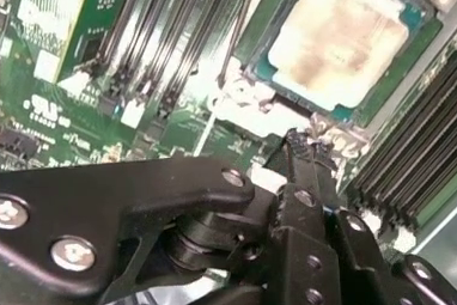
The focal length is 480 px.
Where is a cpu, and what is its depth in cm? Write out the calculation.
Position in the image: (347, 26)
Edges: (291, 8), (384, 71)
Size in pixels = sqrt((384 - 291)^2 + (71 - 8)^2) = 112 px
Real size ≈ 4.3 cm
Depth = focal length * real size / size in pixels = 480 * 4.3 / 112 = 18.4 cm
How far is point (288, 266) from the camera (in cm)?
8.8
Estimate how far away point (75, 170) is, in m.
0.09
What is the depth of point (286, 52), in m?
0.18
